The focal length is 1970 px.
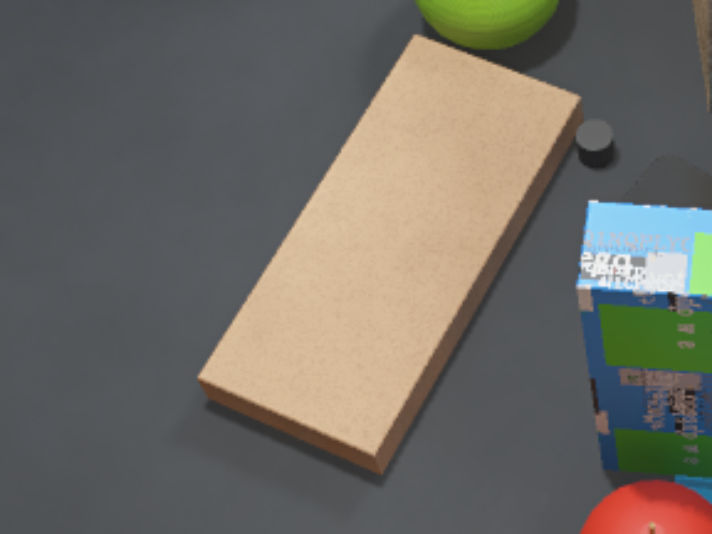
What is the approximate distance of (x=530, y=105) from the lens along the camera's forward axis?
94.6 centimetres

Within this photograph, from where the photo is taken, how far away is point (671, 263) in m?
0.722

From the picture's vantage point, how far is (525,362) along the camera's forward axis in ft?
2.976

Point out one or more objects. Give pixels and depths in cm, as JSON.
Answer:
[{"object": "box", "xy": [705, 339], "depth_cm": 74.4}]

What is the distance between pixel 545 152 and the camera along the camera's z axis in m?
0.932
